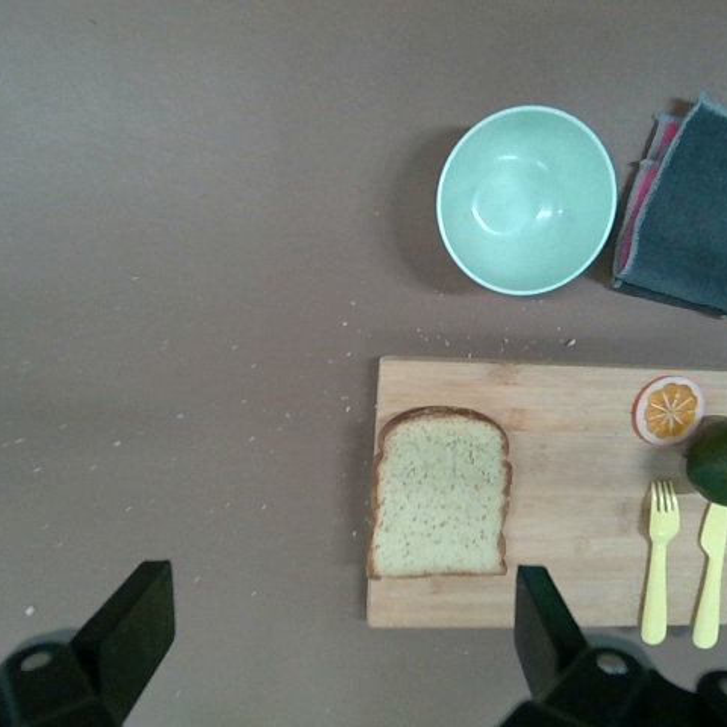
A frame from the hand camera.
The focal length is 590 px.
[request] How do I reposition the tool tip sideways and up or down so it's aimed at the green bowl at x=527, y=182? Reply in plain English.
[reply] The offset is 11.2 cm to the right and 16.0 cm up.
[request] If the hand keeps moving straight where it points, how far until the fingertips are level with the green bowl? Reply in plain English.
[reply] About 27.0 cm, forward only.
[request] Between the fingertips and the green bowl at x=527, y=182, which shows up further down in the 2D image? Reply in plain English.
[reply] In the 2D image, the fingertips appear further down.
